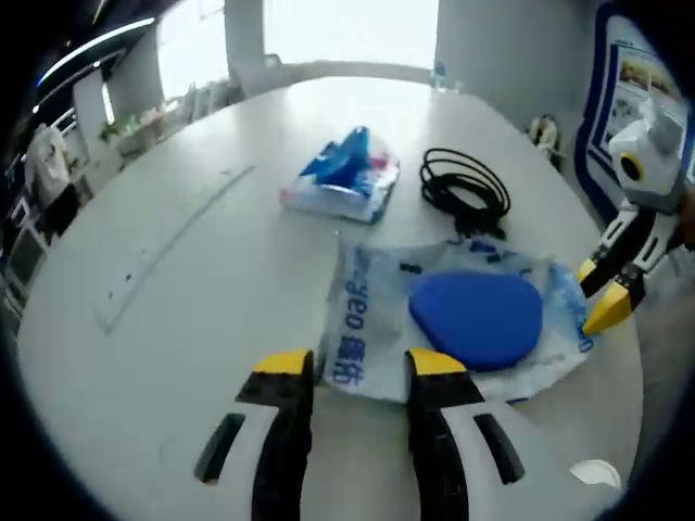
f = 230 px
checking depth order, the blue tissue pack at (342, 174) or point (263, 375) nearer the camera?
I'd say point (263, 375).
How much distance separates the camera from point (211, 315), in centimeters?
Close to 13.8 centimeters.
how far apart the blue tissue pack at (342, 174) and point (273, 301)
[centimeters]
13.3 centimeters or so.
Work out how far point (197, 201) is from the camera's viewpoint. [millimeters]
Close to 233 millimeters.
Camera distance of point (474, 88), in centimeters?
Its depth is about 135.5 centimeters.
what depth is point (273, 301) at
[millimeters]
I'd estimate 149 millimeters.
